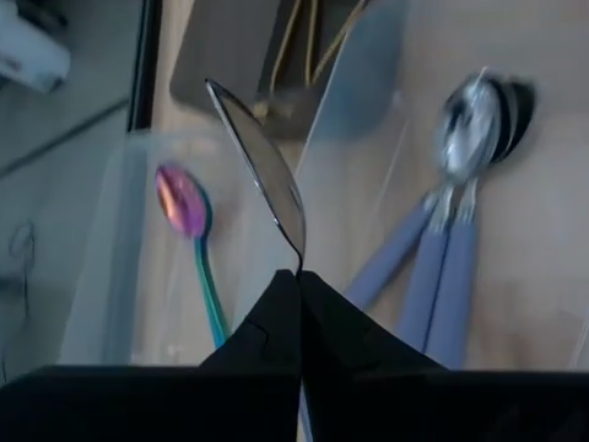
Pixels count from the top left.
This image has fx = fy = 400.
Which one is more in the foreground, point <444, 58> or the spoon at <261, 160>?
the spoon at <261, 160>
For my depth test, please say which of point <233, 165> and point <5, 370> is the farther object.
point <5, 370>
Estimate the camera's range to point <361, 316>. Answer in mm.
79 mm
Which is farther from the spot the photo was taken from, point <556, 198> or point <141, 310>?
point <141, 310>
